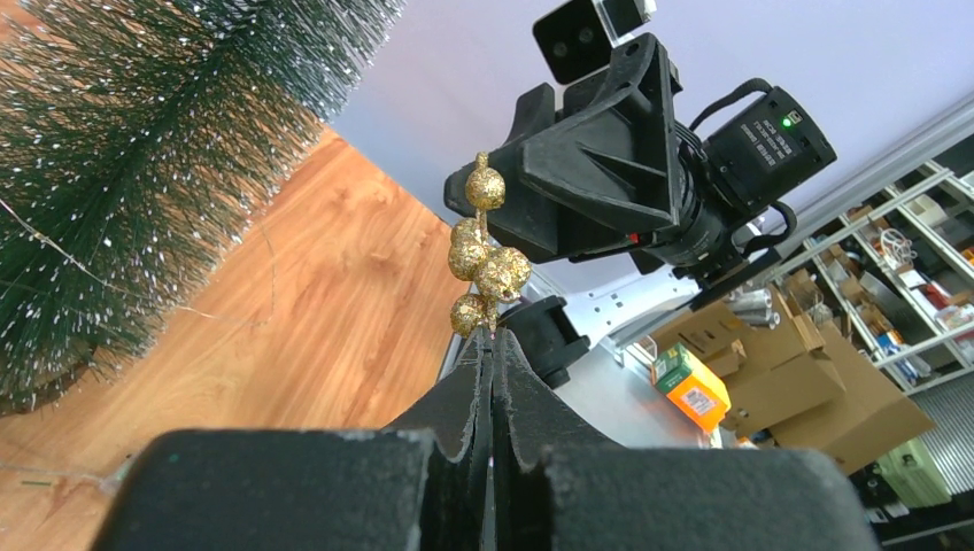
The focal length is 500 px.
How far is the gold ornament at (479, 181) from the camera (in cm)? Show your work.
Physical span ≈ 1.2 cm
Edges: (466, 181), (503, 181)
Span in the image = 503 - 466 = 37 px
Distance from the camera = focal length · physical span / span in the image = 500 · 1.2 / 37 = 16.2 cm
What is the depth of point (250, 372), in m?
0.409
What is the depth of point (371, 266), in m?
0.576
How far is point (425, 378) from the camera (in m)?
0.534
